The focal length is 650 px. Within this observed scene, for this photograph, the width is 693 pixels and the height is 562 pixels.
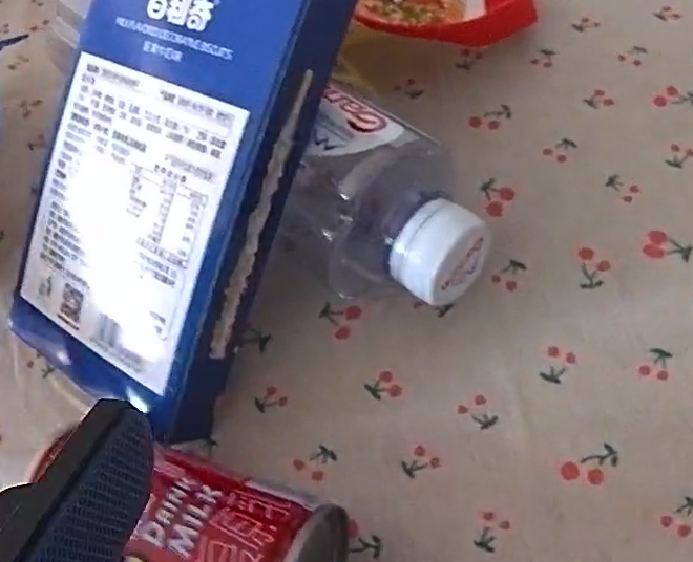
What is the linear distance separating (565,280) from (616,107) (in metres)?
0.091

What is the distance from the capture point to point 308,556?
0.592 feet

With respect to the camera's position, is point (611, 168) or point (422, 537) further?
point (611, 168)

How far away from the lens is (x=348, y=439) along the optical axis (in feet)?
0.788

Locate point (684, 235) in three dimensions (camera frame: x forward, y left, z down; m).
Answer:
(0.250, -0.125, -0.015)

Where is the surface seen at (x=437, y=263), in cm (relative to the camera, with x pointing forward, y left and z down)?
(21.8, -2.7, -0.5)

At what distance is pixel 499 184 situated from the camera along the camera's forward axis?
0.281 meters

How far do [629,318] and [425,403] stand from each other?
76 millimetres

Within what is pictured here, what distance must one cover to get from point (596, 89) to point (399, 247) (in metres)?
0.138

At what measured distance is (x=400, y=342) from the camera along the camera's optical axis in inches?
10.06

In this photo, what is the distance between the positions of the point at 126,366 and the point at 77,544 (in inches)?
6.27

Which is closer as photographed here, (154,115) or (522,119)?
(154,115)

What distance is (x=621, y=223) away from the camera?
0.850 ft

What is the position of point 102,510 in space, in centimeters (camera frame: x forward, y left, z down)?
(8.9, 3.3, 3.1)

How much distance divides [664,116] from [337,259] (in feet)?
0.520

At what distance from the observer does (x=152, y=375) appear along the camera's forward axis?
0.756 feet

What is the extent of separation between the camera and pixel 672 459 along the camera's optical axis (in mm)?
209

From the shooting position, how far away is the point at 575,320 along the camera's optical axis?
244 mm

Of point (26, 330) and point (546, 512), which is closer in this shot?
point (546, 512)

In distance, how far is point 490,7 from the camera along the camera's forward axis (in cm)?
27.6

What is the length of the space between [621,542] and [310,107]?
163mm
